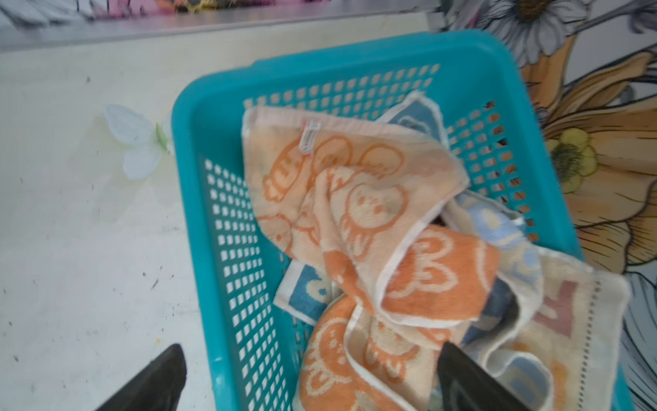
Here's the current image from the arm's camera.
(1) How far back from the lens is the spot at <147, 308>? Answer in centimetres. Just the number.
Solution: 23.9
(2) depth from camera for the spot at <189, 101>
Answer in centimetres. Just the number.
Solution: 17.2
(3) Relative to the spot at <140, 410>, how far back does the spot at <28, 76> sit? Answer in centimetres. Just the number.
Solution: 19.3
(4) Estimate how far from the lens the spot at <592, 241> is. Answer in centimetres. Just the number.
Solution: 27.0
